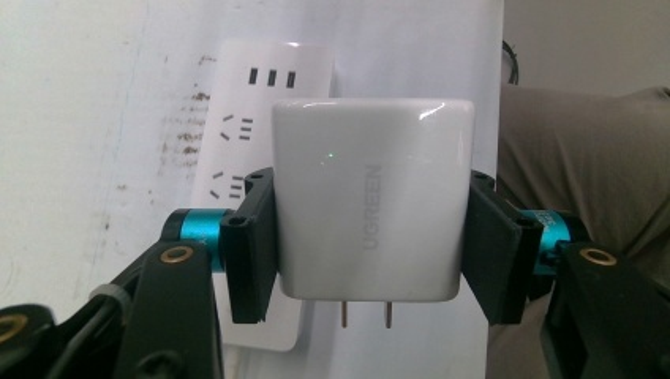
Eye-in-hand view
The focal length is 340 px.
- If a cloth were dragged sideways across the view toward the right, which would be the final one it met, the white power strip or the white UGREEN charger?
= the white UGREEN charger
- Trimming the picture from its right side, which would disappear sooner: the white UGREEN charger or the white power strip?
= the white UGREEN charger
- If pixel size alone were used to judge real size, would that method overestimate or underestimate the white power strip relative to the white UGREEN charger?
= underestimate
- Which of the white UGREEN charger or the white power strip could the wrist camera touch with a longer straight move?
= the white power strip
